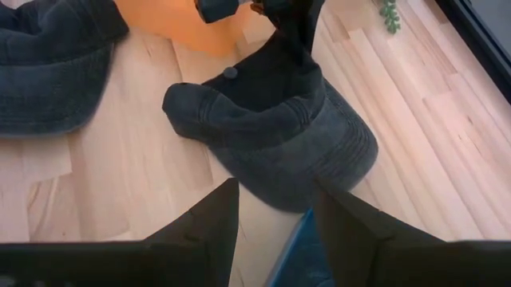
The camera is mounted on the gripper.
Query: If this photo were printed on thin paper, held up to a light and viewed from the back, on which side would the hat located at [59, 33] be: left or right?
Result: Right.
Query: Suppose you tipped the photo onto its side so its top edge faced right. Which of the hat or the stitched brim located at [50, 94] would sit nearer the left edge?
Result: The stitched brim.
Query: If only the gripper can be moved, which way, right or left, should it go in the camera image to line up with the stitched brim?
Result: Left.
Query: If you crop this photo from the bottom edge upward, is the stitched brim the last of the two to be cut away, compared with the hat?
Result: No.
